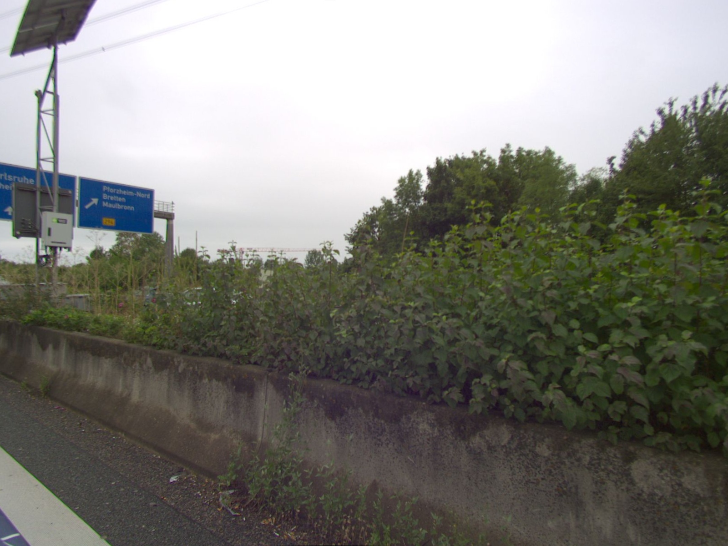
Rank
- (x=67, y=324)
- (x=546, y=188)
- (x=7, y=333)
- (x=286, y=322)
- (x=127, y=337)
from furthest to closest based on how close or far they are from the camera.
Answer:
(x=546, y=188) > (x=7, y=333) > (x=67, y=324) > (x=127, y=337) > (x=286, y=322)

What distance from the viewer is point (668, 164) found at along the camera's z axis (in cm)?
2491

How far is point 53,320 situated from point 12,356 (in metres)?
1.44

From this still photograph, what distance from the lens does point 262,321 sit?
3.89 m

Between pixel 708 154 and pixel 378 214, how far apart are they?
85.6 feet

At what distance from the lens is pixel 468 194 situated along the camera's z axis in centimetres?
3373

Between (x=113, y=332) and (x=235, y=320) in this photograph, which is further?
(x=113, y=332)

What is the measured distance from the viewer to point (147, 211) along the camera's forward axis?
41804mm

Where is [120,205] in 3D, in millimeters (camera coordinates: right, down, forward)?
(-22074, -5976, 39791)

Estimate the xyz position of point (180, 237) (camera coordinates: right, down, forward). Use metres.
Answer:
(-2.33, -0.45, 5.63)

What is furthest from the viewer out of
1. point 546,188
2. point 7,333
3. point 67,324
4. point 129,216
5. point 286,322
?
point 129,216

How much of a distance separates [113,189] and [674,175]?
4083 centimetres

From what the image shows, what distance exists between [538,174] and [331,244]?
30.4 m

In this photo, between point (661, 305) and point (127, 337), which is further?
point (127, 337)

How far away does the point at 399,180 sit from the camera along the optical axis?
3832 centimetres

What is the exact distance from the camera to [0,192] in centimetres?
3252

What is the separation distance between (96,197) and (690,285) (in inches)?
1732

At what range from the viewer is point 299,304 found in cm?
358

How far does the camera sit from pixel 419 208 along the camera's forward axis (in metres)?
37.2

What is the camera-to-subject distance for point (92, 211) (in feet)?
124

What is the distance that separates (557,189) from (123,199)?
3553cm

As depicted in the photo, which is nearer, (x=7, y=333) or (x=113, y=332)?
(x=113, y=332)

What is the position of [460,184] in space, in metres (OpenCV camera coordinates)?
(7.49, -6.72, 36.08)
